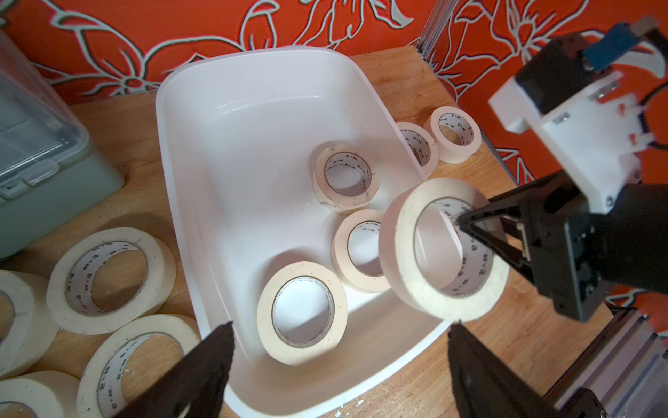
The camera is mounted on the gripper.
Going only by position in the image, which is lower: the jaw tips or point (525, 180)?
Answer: In the image, the jaw tips appear lower than point (525, 180).
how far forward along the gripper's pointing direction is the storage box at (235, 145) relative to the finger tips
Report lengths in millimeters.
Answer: 348 millimeters ahead.
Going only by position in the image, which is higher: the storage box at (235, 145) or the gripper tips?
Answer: In the image, the storage box at (235, 145) appears higher than the gripper tips.
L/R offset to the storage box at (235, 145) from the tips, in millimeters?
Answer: Close to 179 millimeters to the left.
